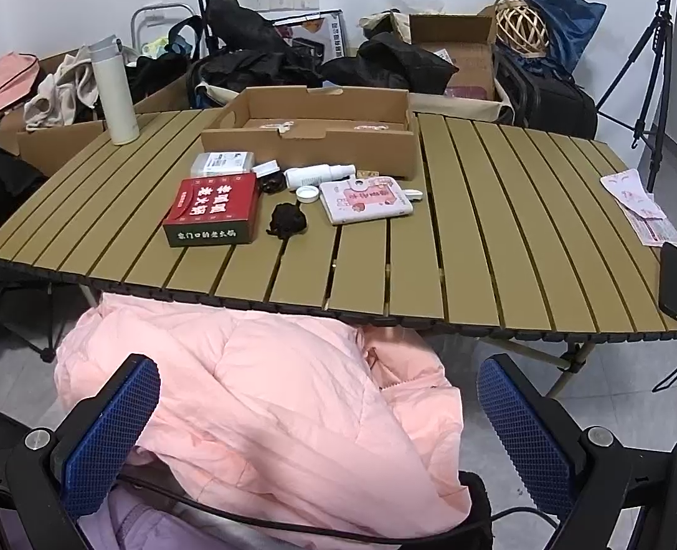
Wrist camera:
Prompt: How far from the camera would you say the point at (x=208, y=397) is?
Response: Roughly 19.6 centimeters.

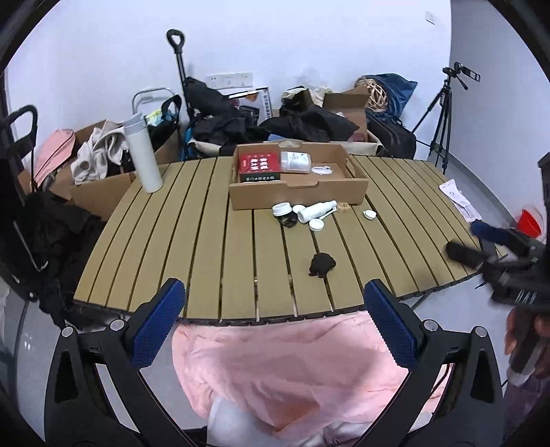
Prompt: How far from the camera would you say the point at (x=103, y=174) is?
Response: Roughly 63.3 centimeters.

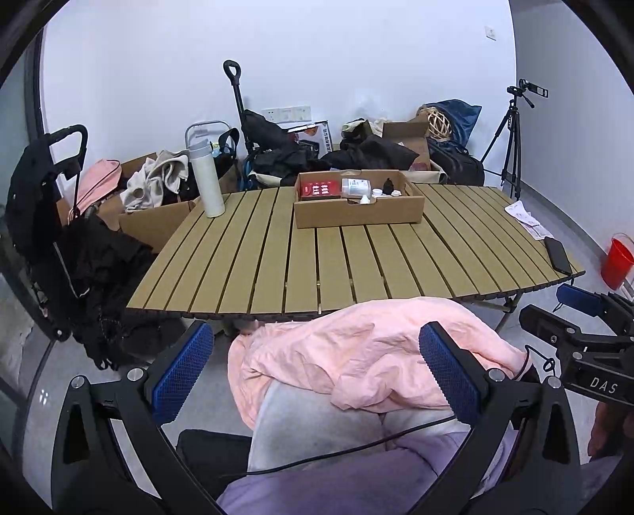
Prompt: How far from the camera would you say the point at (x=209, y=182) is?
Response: Roughly 61.0 centimeters.

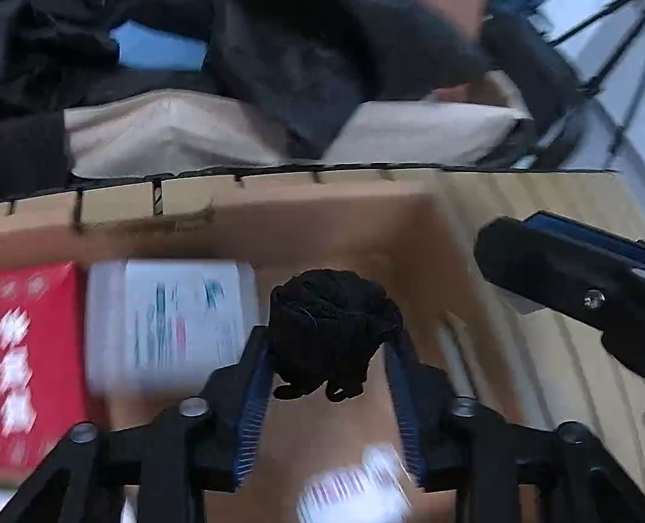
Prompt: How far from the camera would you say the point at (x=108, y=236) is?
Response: Roughly 15.9 centimeters.

